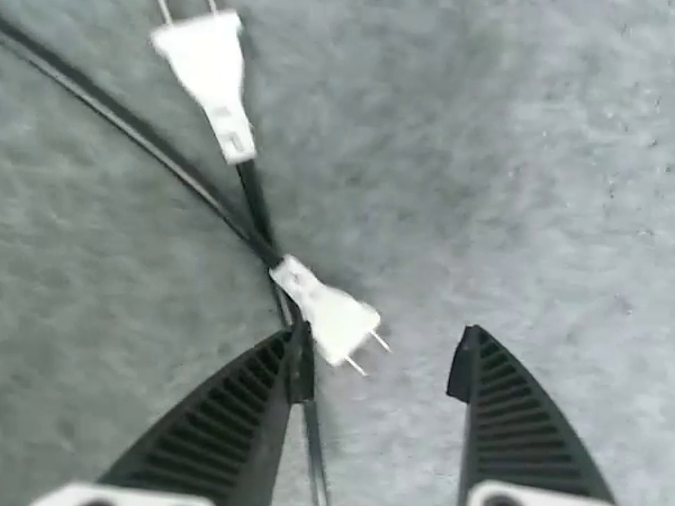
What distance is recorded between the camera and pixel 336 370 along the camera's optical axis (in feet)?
0.617

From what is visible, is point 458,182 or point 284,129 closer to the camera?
point 284,129

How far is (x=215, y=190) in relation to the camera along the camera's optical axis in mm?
161

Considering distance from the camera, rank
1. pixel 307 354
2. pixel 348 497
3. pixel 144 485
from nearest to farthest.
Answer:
pixel 144 485 < pixel 307 354 < pixel 348 497

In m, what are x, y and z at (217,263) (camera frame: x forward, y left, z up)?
(0.166, 0.039, -0.003)

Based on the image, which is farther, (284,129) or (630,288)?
(630,288)

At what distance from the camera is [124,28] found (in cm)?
14.5

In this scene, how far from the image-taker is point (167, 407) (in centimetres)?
17.0

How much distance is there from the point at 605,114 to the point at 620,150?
0.058 ft

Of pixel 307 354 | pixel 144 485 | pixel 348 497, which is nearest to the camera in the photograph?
pixel 144 485

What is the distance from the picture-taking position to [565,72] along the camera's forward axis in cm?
19.6

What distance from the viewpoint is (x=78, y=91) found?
14.4 centimetres

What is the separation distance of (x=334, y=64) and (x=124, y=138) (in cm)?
6.9

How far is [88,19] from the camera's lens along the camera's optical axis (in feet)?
0.466

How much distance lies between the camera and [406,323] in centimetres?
19.3

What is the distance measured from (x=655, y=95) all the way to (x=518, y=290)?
0.339 feet

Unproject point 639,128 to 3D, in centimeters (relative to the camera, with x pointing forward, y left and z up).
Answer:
(21.4, -12.9, 5.3)

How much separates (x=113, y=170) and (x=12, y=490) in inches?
4.10

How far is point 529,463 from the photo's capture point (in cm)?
8.3

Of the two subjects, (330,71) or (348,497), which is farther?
(348,497)

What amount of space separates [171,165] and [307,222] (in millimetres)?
46

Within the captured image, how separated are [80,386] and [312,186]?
96 millimetres

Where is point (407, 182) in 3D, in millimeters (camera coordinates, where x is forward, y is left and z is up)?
(182, -25, 25)
